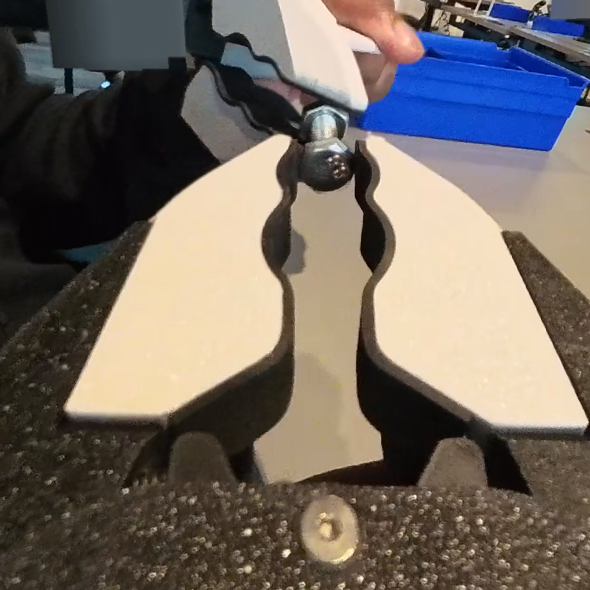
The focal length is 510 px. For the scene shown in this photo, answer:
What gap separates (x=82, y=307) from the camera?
8.0 centimetres

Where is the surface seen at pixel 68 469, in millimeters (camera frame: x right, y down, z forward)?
(-25, 18, 65)

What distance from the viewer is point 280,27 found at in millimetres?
143

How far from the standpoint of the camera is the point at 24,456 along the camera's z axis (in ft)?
0.216

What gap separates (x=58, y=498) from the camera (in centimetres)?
6.3

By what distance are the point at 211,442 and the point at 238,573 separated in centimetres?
1.5

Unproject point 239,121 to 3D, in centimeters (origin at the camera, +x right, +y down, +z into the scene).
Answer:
(-2.0, -6.5, 17.7)

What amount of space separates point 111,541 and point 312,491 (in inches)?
0.76

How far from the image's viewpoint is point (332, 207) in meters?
0.432

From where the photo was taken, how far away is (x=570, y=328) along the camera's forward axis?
0.074 metres

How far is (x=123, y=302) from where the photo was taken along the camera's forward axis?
81mm

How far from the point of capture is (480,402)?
0.221 ft

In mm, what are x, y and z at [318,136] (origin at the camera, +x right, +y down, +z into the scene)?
(7, -44, 131)

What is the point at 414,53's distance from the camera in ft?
0.549
